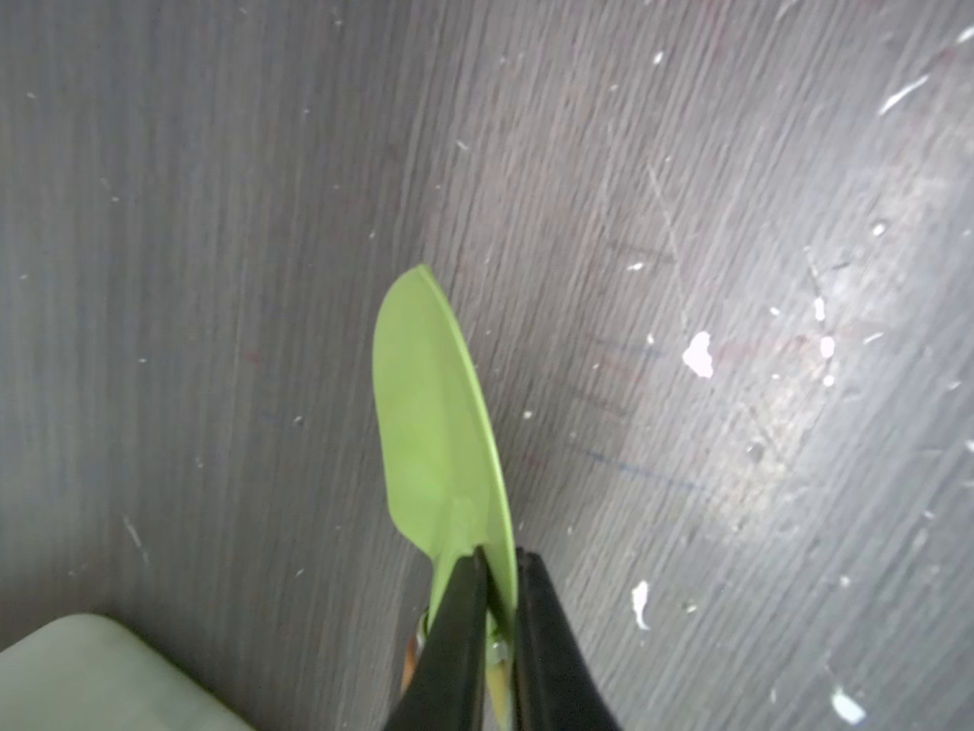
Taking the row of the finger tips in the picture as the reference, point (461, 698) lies below it.
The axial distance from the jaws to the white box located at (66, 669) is 39 mm.
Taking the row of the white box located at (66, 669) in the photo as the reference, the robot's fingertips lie above it.
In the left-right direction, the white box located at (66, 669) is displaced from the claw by 182 mm left.
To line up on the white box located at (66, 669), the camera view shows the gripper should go down.
